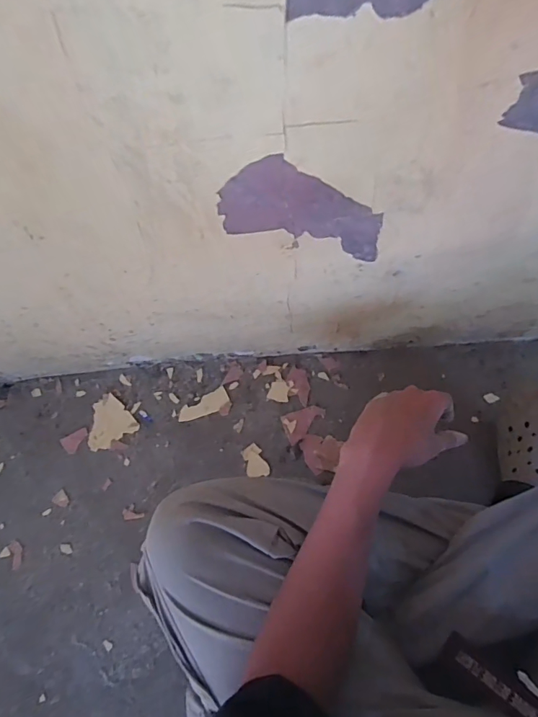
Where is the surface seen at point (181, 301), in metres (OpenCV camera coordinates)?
(-0.107, -0.067, 0.563)

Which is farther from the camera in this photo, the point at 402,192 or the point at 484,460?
the point at 484,460

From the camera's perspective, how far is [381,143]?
1.215 ft

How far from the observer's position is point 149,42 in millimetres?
284

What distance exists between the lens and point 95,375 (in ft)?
2.48

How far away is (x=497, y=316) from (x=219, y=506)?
0.48 m

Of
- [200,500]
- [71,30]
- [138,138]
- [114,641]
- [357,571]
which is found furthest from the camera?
[114,641]

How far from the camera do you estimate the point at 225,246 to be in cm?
46.8

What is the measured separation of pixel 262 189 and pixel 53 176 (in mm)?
169

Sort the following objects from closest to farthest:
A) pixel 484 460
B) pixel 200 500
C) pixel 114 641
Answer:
pixel 200 500, pixel 114 641, pixel 484 460

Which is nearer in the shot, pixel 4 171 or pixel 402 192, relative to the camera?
pixel 4 171

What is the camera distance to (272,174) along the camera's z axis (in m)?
0.39

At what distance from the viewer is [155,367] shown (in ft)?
2.44

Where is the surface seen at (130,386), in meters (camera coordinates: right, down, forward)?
(-0.227, 0.049, 0.744)

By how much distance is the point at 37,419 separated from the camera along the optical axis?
2.433ft

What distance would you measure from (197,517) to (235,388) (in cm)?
31.0

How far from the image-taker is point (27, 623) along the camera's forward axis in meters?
0.63

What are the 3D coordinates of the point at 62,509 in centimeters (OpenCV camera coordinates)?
(-32.2, 23.7, 68.6)

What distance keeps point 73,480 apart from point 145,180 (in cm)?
50.6

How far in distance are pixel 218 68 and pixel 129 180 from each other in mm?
120

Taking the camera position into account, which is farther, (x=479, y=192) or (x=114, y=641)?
(x=114, y=641)

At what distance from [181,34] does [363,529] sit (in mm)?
389

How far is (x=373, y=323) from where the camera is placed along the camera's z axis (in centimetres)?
65.9
